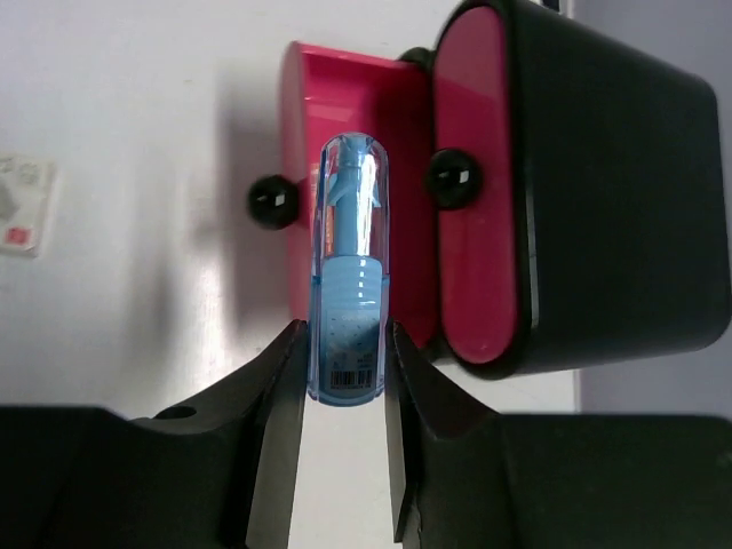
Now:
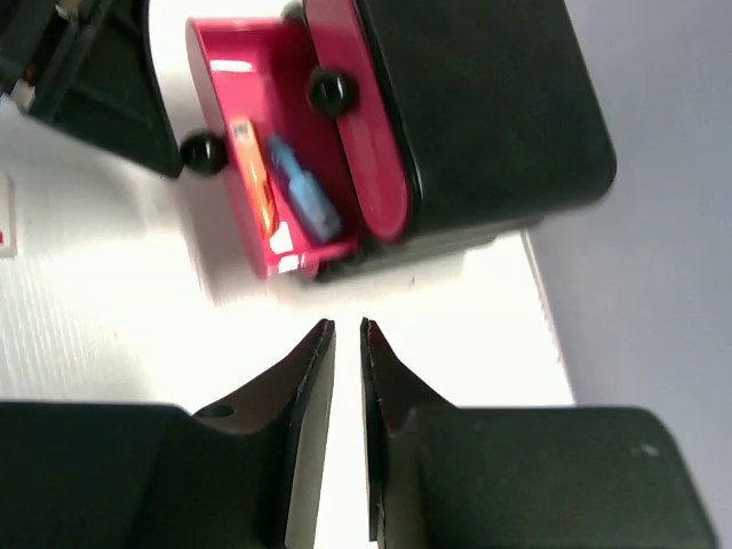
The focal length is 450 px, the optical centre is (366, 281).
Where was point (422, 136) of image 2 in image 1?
[549, 260]
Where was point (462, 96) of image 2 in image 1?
[599, 215]
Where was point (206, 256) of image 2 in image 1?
[244, 296]
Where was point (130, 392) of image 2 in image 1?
hidden
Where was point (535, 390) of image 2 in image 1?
hidden
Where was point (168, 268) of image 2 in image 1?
[201, 302]
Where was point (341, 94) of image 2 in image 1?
[461, 187]
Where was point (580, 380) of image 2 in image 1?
hidden
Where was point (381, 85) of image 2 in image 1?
[515, 186]
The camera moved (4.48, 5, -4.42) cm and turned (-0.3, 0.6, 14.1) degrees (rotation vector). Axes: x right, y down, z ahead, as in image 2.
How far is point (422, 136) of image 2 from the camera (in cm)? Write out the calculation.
Same point in image 1: (549, 260)
Lens distortion: small
With the camera's turn undone = (549, 260) rotated by (0.3, -0.6, -14.1) degrees = (533, 215)
Parallax in x = 533 − 422 = 111 px
Pixels from centre = 533 − 366 = 167 px
Depth = (focal length × move right − pixels from centre × move ahead) ÷ parallax = (450 × 4.48 − 167 × (-4.42)) ÷ 111 = (2016 − (-738.14)) ÷ 111 = 2754.14 ÷ 111 = 24.8 cm
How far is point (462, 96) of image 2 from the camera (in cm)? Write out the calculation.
Same point in image 1: (599, 215)
Lens distortion: small
With the camera's turn undone = (599, 215) rotated by (0.3, -0.6, -14.1) degrees = (570, 159)
Parallax in x = 570 − 462 = 108 px
Pixels from centre = 570 − 366 = 204 px
Depth = (focal length × move right − pixels from centre × move ahead) ÷ parallax = (450 × 4.48 − 204 × (-4.42)) ÷ 108 = (2016 − (-901.68)) ÷ 108 = 2917.68 ÷ 108 = 27.0 cm
